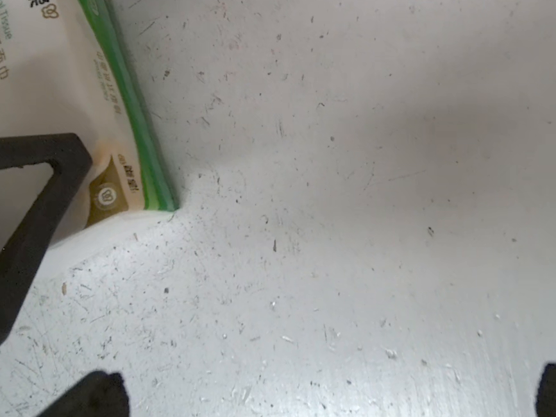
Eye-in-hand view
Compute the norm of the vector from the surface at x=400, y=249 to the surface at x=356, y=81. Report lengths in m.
around 0.082 m

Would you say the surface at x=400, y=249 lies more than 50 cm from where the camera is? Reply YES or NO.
NO

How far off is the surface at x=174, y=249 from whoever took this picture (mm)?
around 250 mm

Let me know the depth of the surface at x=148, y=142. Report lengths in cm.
around 24.6 cm

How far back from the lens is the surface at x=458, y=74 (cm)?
around 19.6 cm

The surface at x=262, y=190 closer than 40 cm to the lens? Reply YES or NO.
YES

